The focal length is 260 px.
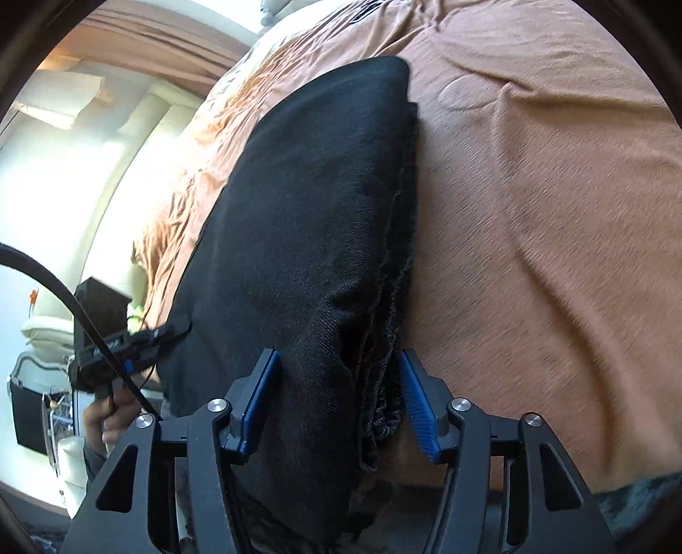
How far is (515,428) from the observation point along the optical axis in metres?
0.062

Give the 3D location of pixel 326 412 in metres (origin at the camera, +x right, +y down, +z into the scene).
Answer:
(-0.004, 0.045, 0.092)

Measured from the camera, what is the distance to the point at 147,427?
58mm

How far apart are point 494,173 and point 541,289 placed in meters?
0.070

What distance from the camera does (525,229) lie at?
107 mm

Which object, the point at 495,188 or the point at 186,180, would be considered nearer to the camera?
the point at 495,188

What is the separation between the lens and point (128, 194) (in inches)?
38.33

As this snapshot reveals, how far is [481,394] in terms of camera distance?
10.3cm

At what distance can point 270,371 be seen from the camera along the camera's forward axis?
3.91 inches

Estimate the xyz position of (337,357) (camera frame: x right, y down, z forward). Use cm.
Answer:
(0.0, 2.4, 9.6)

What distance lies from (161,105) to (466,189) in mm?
1890

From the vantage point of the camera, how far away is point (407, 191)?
13.6 centimetres

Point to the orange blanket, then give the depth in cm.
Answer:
[554,213], 9.7 cm

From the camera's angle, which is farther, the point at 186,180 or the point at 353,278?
the point at 186,180

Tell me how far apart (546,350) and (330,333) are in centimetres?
9.2

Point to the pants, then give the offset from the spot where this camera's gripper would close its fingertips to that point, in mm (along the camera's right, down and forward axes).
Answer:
(307, 222), offset (-15, -68, -4)

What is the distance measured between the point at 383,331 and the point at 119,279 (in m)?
1.212

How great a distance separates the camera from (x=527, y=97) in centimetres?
10.7
